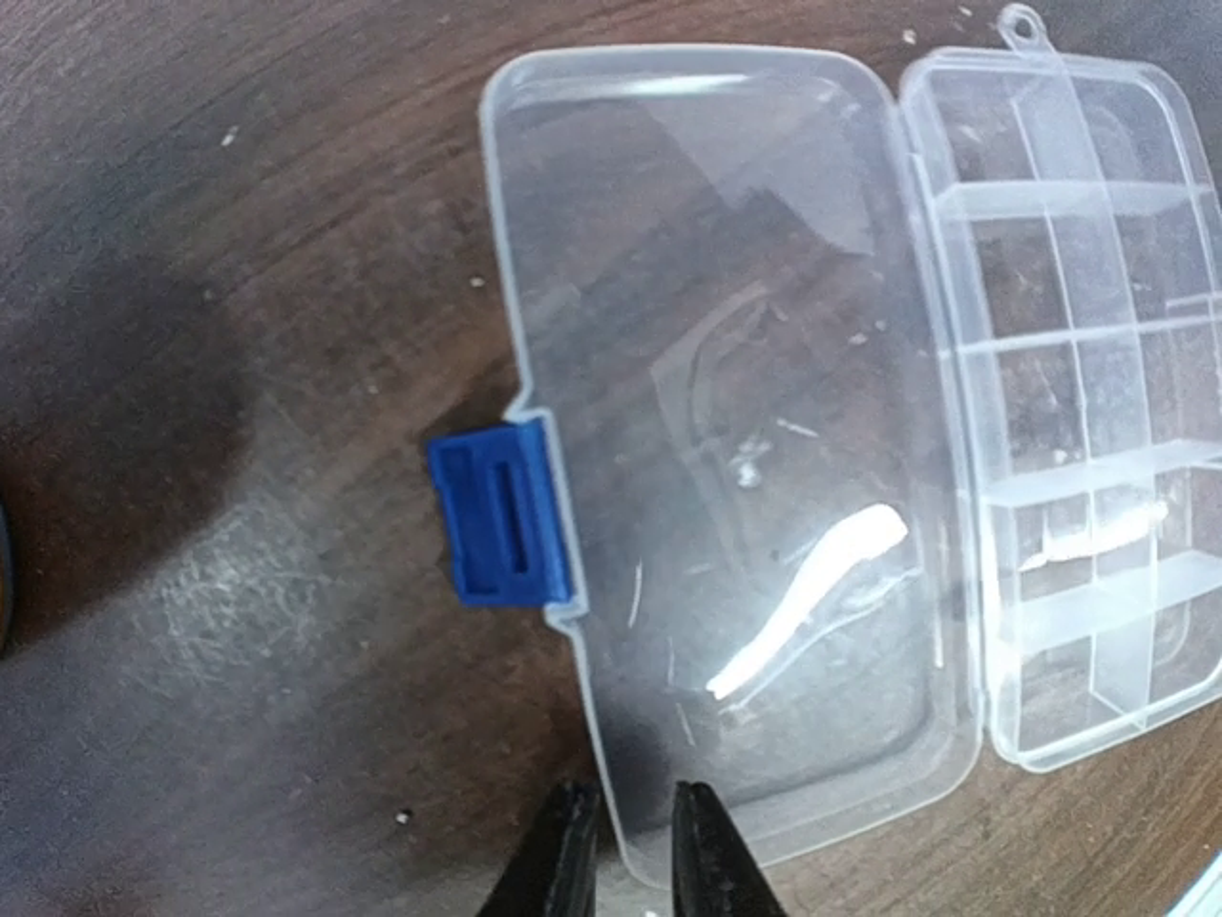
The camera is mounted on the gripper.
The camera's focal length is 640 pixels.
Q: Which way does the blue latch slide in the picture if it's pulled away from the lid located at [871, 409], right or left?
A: left
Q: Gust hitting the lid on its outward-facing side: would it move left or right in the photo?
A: left
